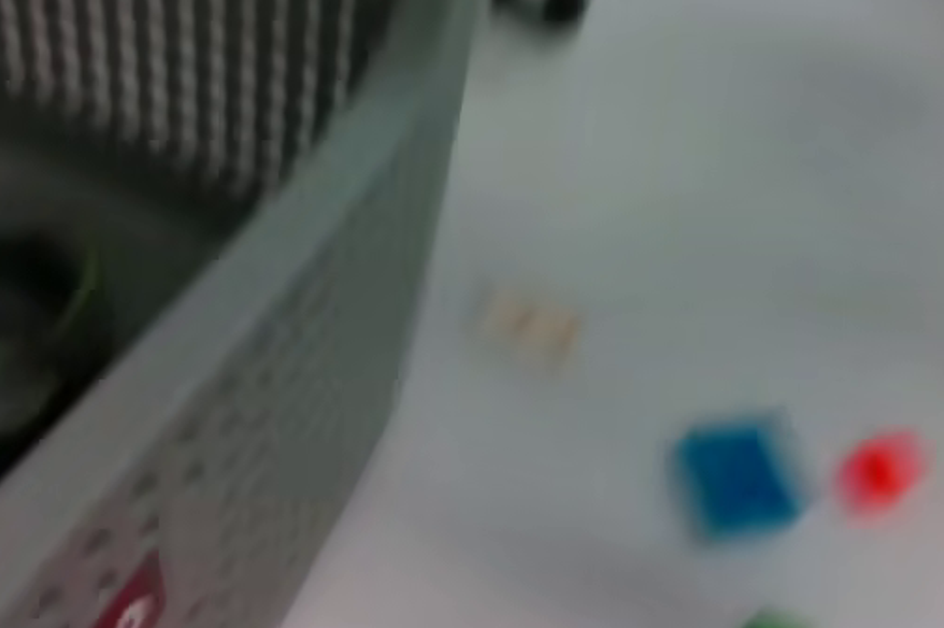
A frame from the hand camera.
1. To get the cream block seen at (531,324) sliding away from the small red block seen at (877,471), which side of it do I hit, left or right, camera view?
Right.
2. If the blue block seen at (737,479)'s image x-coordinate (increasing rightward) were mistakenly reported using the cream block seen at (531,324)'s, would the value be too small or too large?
Too small.
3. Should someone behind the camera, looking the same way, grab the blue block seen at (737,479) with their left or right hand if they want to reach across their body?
Left.
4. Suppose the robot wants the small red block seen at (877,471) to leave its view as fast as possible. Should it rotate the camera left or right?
Left.
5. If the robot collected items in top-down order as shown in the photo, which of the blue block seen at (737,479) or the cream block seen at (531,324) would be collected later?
The blue block.
